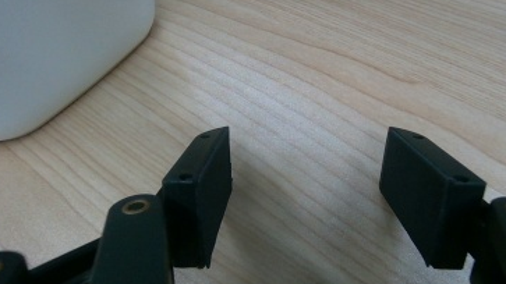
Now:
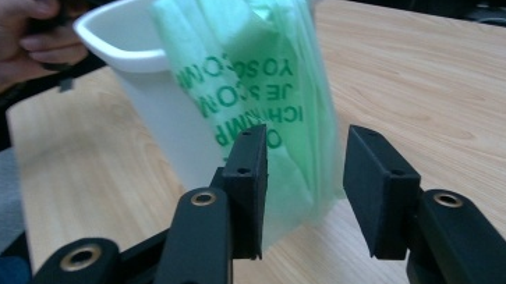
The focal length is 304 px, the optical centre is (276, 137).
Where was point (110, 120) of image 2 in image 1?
out of view
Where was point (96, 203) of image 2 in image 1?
out of view
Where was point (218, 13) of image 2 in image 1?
out of view
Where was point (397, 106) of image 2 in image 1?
out of view
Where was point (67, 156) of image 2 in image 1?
out of view
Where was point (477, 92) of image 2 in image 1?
out of view
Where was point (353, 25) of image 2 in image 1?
out of view
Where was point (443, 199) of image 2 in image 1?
on the gripper
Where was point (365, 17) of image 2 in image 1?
out of view
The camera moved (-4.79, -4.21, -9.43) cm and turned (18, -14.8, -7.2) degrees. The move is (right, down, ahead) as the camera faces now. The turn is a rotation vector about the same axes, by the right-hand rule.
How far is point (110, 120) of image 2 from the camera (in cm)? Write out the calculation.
Same point in image 1: out of view, so can't triangulate
Depth by eye ≈ 39.5 cm
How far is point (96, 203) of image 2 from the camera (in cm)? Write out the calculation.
Same point in image 1: out of view, so can't triangulate
Depth by eye ≈ 28.2 cm
